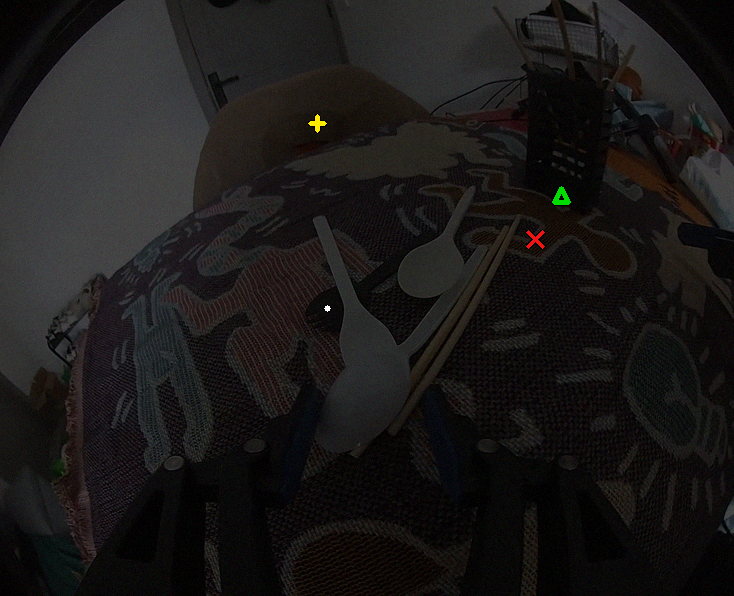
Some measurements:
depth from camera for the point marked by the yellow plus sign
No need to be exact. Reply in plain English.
About 53 centimeters.
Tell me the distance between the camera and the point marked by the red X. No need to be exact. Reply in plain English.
It's about 18 centimeters away.
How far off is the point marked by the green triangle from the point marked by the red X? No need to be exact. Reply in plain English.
8 centimeters or so.
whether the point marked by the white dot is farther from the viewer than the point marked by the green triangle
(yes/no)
no
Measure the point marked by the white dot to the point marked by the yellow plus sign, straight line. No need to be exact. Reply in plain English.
Just about 58 centimeters.
